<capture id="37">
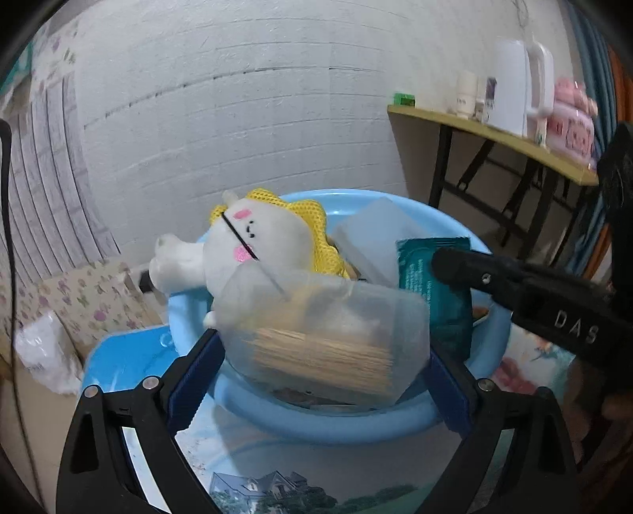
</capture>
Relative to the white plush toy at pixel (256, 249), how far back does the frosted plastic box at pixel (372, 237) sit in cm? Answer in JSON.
{"answer_cm": 4.4}

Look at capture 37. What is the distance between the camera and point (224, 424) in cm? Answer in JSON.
{"answer_cm": 15.7}

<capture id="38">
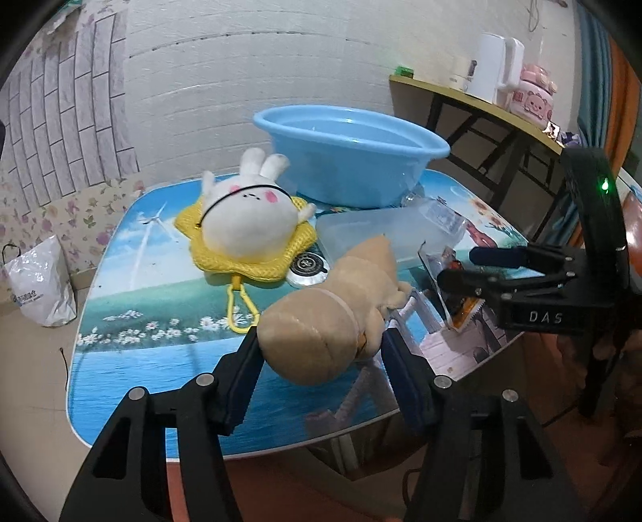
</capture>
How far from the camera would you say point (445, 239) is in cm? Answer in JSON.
{"answer_cm": 22.9}

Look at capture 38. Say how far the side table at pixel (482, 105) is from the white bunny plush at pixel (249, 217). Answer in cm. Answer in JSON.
{"answer_cm": 63.5}

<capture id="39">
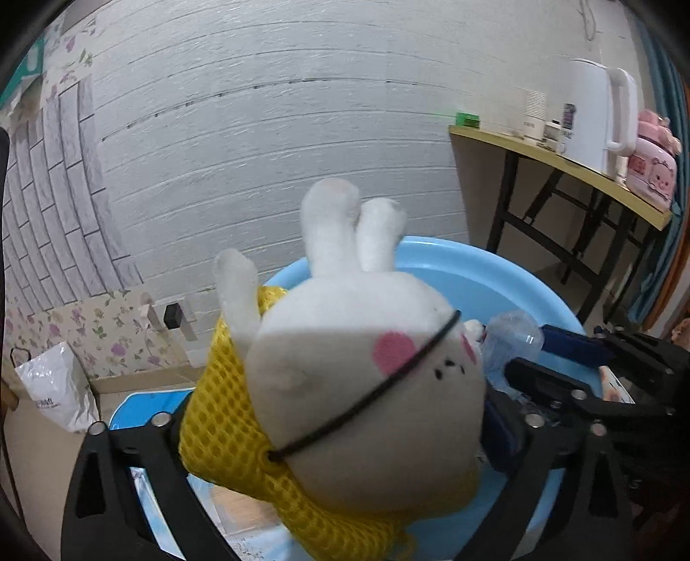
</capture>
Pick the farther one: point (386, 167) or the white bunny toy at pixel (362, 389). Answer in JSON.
{"answer": "point (386, 167)"}

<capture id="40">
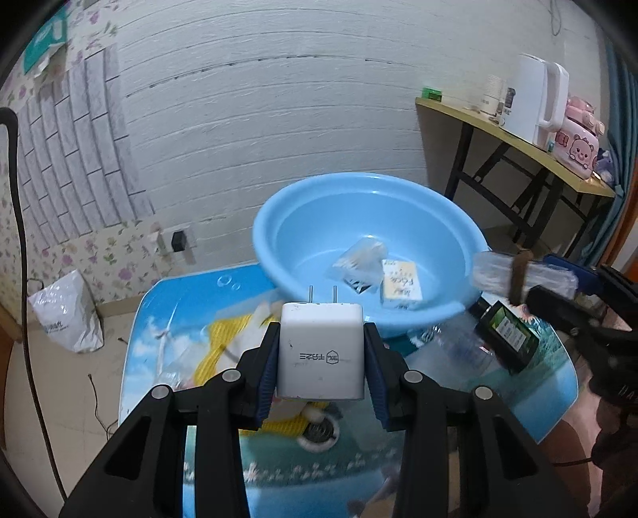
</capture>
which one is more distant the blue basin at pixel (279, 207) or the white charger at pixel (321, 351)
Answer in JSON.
{"answer": "blue basin"}

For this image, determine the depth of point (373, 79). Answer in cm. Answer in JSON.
{"answer_cm": 56.1}

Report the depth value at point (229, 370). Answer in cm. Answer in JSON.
{"answer_cm": 8.0}

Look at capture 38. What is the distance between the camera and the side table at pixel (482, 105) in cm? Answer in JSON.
{"answer_cm": 41.7}

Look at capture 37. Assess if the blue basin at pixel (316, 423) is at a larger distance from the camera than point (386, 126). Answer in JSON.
{"answer": false}

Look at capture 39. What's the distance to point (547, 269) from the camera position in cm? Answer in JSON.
{"answer_cm": 119.6}

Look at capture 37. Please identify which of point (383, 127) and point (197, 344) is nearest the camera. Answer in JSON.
{"answer": "point (197, 344)"}

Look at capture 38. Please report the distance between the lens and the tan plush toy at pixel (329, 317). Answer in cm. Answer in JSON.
{"answer_cm": 10.4}

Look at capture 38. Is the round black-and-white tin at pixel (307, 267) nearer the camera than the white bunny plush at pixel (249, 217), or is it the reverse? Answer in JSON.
{"answer": "white bunny plush"}

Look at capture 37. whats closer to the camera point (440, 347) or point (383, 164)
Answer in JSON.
{"answer": "point (440, 347)"}

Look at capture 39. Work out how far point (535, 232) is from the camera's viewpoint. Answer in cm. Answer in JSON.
{"answer_cm": 57.7}

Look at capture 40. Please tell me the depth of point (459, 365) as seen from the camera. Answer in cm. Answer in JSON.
{"answer_cm": 20.2}

